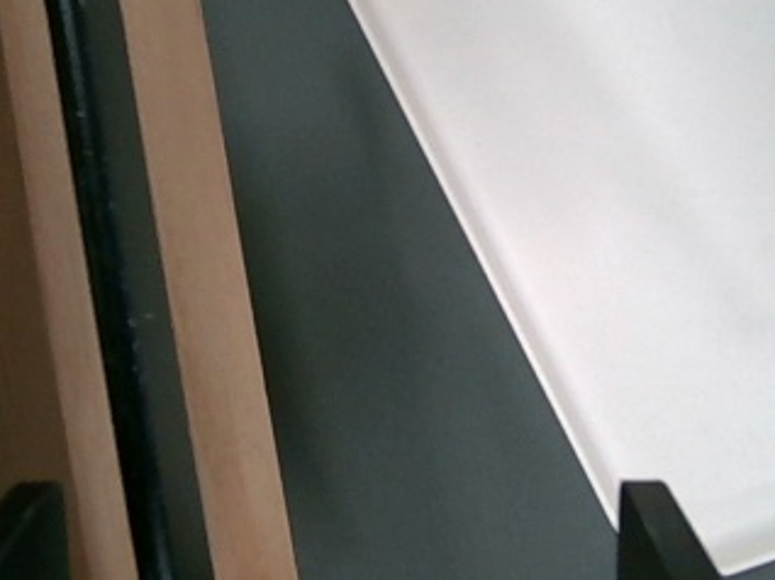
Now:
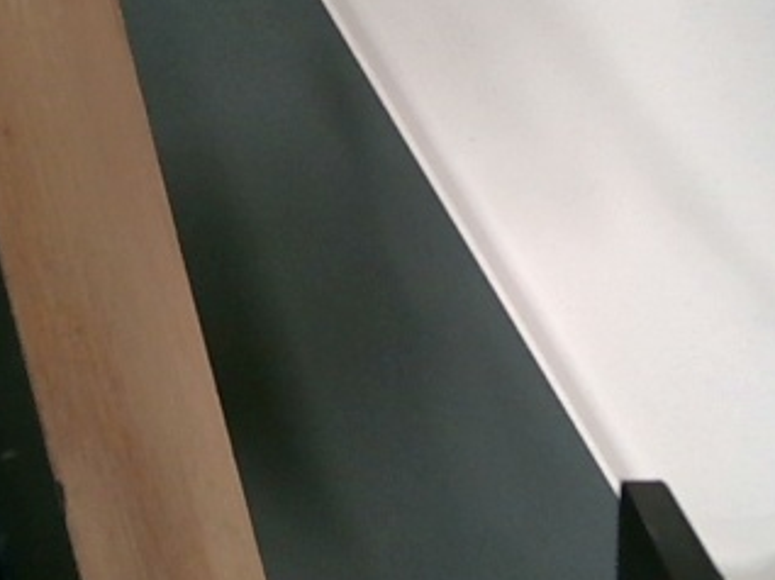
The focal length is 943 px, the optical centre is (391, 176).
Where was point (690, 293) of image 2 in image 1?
[665, 295]
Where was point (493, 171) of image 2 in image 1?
[496, 175]
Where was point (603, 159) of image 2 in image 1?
[595, 170]
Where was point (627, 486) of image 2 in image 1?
on the gripper
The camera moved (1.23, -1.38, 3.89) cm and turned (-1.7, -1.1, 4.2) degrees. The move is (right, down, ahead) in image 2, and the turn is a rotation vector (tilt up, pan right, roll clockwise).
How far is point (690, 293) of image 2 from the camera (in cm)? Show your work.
Same point in image 1: (665, 295)
Lens distortion: small
Corrected for the turn = (665, 295) rotated by (1.7, 1.1, -4.2) degrees = (691, 246)
Disparity in y = 246 - 293 = -47 px
Pixels from centre = 246 - 176 = 70 px
Depth = (focal length × move down - pixels from centre × move ahead) / disparity = (943 × (-1.38) - 70 × 3.89) / (-47) = (-1301.34 - 272.3) / (-47) = -1573.64 / (-47) = 33.5 cm
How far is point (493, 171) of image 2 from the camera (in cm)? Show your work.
Same point in image 1: (496, 175)
Lens distortion: small
Corrected for the turn = (496, 175) rotated by (1.7, 1.1, -4.2) degrees = (513, 139)
Disparity in y = 139 - 171 = -32 px
Pixels from centre = 139 - 176 = -37 px
Depth = (focal length × move down - pixels from centre × move ahead) / disparity = (943 × (-1.38) - (-37) × 3.89) / (-32) = (-1301.34 - (-143.93)) / (-32) = -1157.41 / (-32) = 36.2 cm
